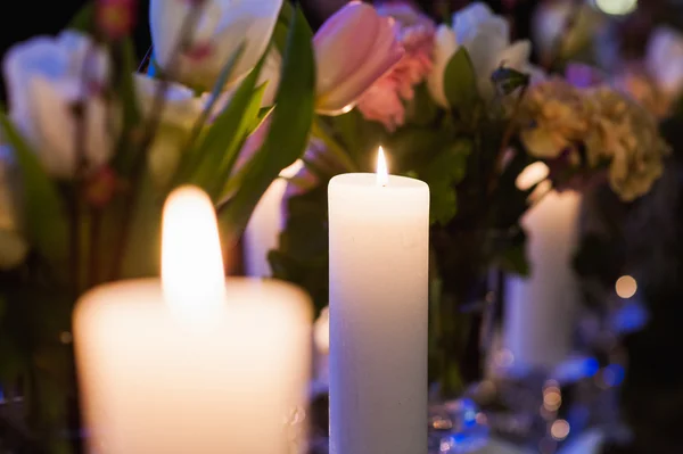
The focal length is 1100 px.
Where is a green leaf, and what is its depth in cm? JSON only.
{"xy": [280, 126], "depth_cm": 58.9}
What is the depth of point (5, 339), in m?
0.536
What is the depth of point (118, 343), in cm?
44.9
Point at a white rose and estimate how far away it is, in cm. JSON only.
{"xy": [169, 123], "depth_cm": 56.6}
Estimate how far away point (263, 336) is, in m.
0.452
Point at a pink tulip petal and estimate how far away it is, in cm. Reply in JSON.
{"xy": [365, 72], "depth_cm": 64.1}
